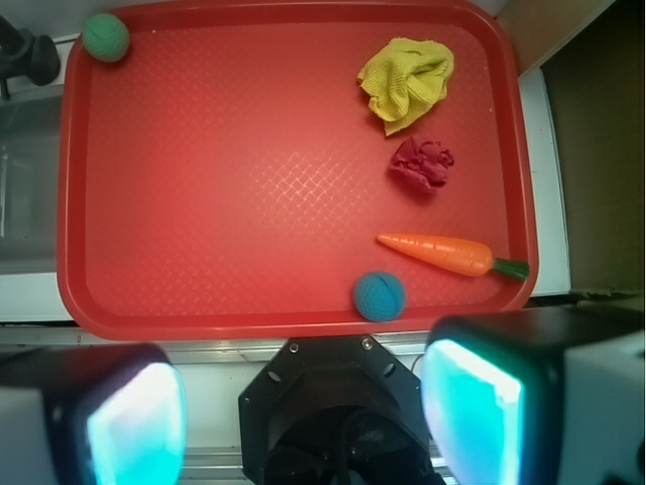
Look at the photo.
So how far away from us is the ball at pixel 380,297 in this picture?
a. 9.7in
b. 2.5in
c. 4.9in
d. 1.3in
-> a
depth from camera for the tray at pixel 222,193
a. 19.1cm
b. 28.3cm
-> b
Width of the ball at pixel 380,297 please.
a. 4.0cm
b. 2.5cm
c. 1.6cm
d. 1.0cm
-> a
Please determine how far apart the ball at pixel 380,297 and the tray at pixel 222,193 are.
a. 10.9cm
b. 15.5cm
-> b
